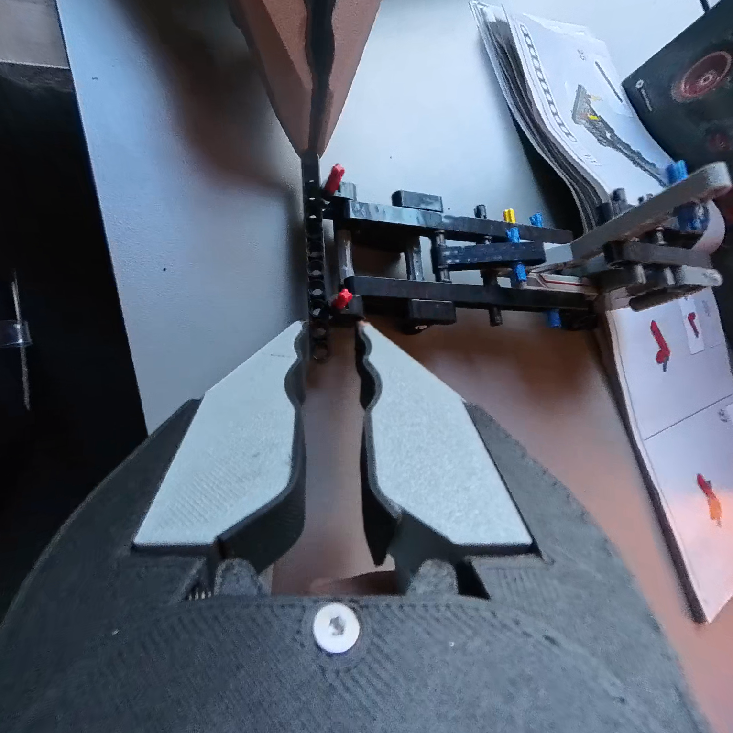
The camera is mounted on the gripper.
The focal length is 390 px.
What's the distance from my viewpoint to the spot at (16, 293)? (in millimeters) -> Roughly 233mm.
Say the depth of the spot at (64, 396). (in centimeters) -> Roughly 23.3cm.
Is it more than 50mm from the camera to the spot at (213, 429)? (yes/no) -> Yes.
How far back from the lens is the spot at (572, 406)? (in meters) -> Roughly 0.215m.
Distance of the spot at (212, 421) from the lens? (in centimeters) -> Roughly 8.6cm.
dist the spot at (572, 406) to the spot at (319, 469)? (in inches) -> Roughly 5.7in.
